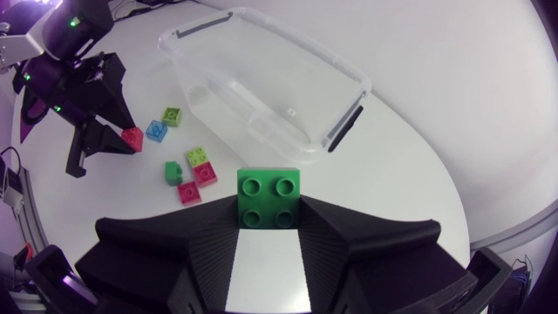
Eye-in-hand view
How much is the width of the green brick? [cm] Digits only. 3
